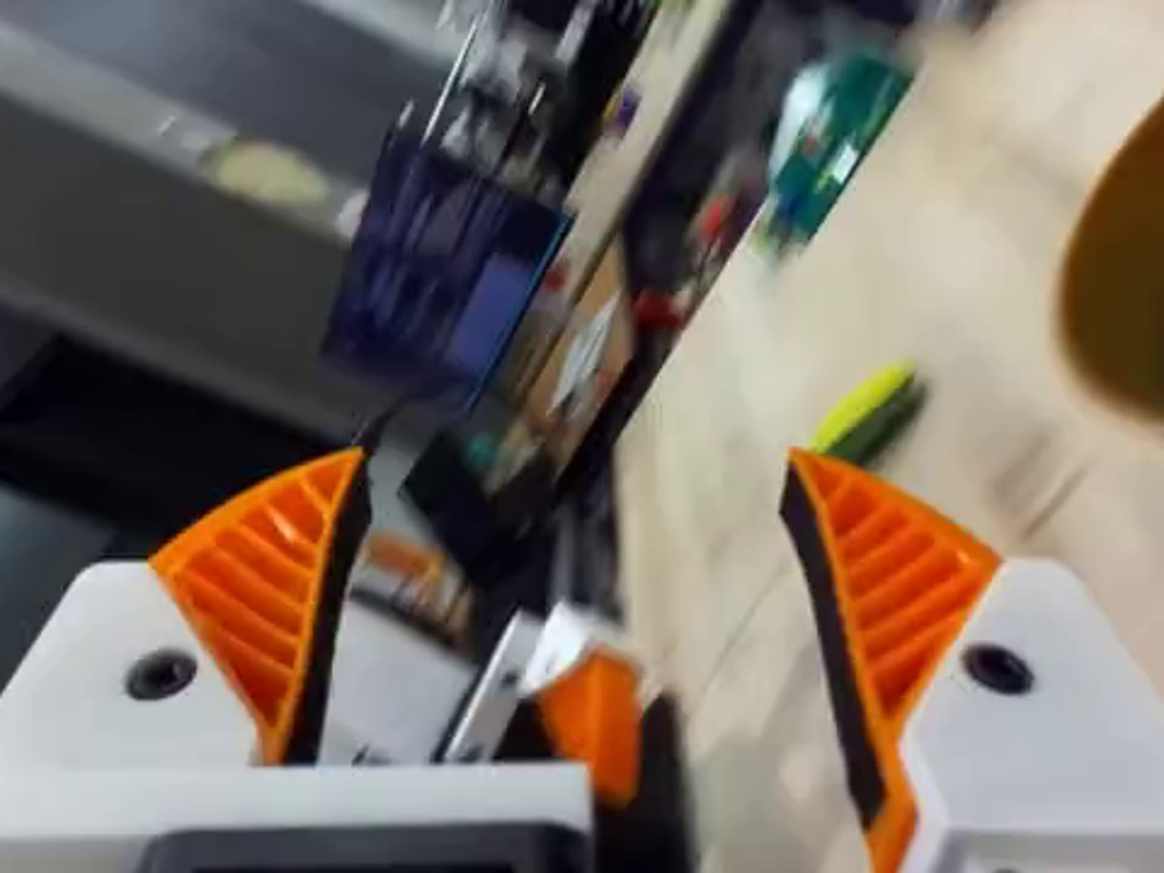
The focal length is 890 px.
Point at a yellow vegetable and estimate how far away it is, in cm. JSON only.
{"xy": [864, 406], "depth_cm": 52.7}
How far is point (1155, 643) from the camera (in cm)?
32.6
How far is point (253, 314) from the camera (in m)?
3.11
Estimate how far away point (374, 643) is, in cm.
45.6
